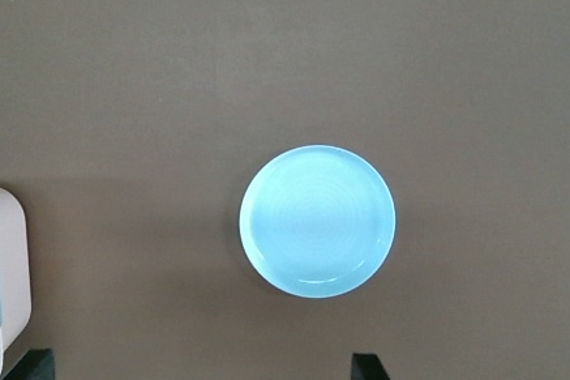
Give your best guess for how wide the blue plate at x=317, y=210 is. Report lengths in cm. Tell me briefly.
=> Probably around 18.3 cm.
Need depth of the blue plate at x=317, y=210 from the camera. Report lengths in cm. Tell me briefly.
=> The camera is 61.3 cm from the blue plate at x=317, y=210.
